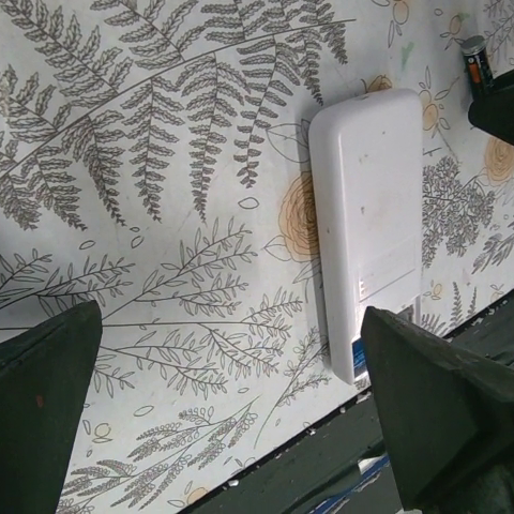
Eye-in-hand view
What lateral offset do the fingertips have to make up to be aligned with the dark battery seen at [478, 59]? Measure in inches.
My estimate is 4.6 in right.
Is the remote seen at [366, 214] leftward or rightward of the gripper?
right
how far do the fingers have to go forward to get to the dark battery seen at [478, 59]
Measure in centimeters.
13.3 cm along the approach axis.
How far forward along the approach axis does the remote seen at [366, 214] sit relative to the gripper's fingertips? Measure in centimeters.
Roughly 5.4 cm ahead of the tips.
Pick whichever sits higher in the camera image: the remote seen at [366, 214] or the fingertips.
In the camera image, the remote seen at [366, 214] appears higher than the fingertips.
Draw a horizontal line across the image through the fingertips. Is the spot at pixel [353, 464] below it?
Yes.
